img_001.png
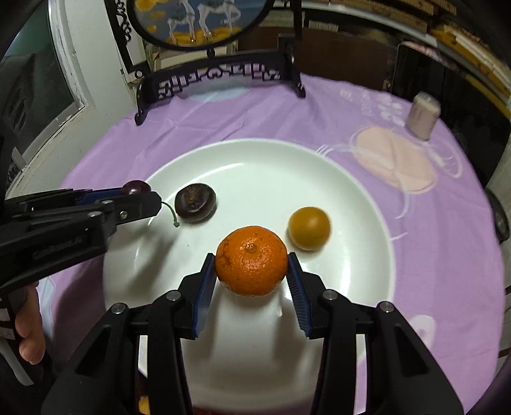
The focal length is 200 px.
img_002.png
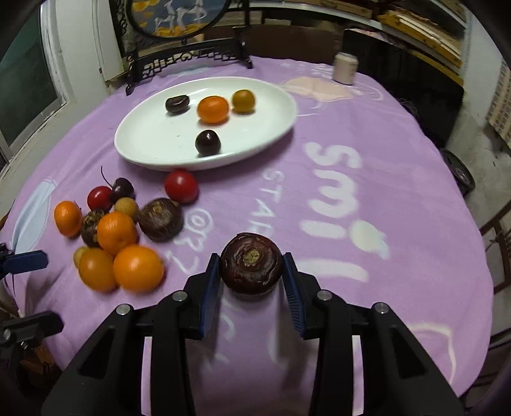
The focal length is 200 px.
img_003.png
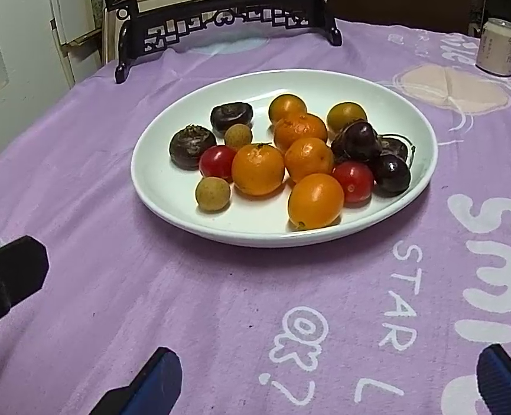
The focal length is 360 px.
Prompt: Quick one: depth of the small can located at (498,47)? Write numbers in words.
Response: forty-three centimetres

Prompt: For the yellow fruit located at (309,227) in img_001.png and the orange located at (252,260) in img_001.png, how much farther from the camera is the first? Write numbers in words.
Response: five centimetres

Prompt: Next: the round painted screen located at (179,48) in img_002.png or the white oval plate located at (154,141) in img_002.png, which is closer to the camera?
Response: the white oval plate

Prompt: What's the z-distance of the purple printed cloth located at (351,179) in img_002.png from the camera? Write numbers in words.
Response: twenty centimetres

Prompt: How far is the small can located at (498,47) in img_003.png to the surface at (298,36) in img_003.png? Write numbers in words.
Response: thirty-five centimetres

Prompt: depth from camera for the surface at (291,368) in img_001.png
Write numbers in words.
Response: eleven centimetres

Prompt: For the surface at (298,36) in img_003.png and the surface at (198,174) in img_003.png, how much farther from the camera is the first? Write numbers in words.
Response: thirty-one centimetres

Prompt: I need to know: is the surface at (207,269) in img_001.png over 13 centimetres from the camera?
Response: no

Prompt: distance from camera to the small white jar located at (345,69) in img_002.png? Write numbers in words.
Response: thirty-eight centimetres

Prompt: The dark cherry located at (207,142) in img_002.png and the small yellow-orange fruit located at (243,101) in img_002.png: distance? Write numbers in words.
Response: eleven centimetres

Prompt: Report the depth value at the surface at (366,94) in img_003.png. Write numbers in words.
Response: thirty-five centimetres

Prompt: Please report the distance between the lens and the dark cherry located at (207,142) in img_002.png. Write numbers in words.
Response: eighteen centimetres

